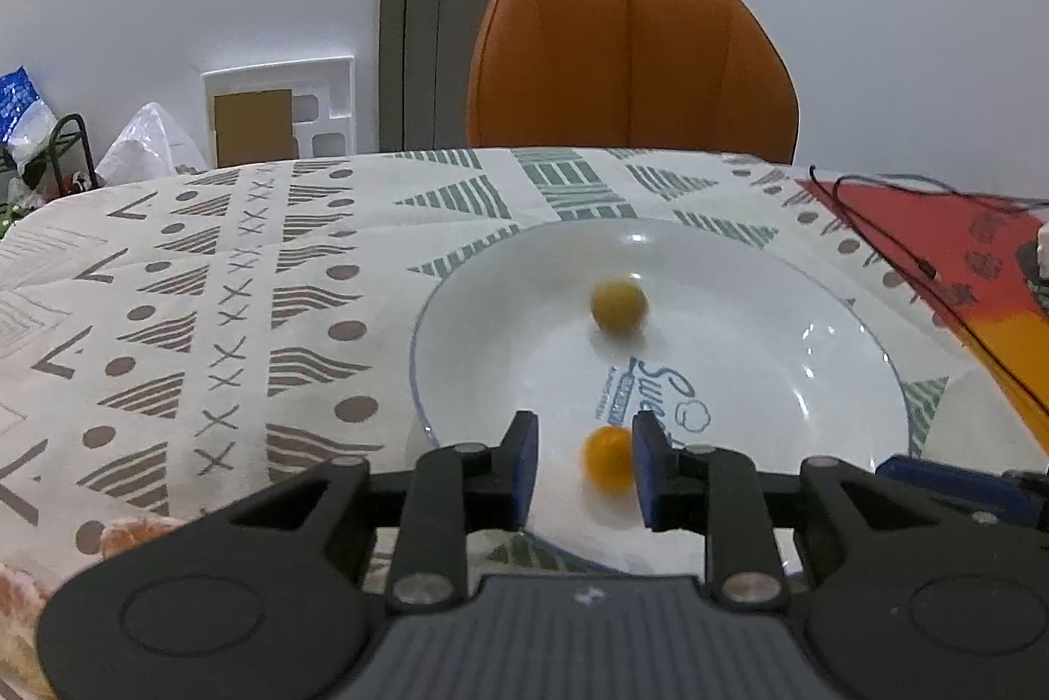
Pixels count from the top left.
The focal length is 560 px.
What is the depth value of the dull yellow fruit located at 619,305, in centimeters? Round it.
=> 26cm
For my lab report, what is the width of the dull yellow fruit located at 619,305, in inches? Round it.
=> 1in
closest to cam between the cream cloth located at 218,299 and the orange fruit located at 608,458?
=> the orange fruit
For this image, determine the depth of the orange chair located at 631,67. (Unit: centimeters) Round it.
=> 71cm
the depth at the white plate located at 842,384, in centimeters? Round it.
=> 24cm
